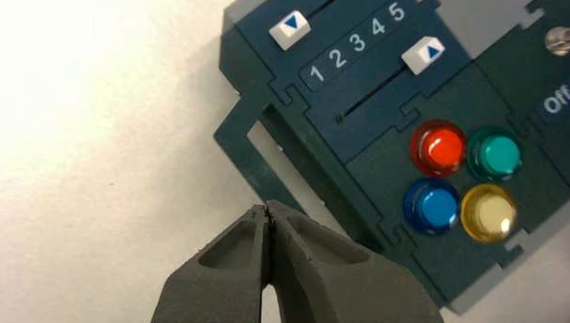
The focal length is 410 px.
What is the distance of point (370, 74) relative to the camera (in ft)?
0.798

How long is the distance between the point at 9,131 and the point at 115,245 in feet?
0.393

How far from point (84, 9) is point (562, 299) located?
451 millimetres

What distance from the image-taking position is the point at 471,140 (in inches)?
9.97

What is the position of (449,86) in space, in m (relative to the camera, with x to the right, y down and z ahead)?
(0.096, -0.045, 0.252)

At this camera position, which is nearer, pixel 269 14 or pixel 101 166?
pixel 269 14

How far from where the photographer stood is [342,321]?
73 mm

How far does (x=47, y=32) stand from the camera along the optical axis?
29.4cm

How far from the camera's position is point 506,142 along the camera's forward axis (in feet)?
0.813

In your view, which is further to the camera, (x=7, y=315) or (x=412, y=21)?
(x=7, y=315)

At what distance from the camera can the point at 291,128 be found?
0.773ft

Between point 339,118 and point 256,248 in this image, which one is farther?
point 339,118

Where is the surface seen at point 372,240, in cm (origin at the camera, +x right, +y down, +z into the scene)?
(5.1, 4.7, 25.3)

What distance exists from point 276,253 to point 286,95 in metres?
0.129

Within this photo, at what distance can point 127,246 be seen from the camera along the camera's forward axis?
304 mm

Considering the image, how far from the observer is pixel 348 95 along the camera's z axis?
24.1 centimetres

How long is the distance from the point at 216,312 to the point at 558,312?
383 millimetres

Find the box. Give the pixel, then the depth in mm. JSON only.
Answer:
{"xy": [368, 157], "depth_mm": 243}
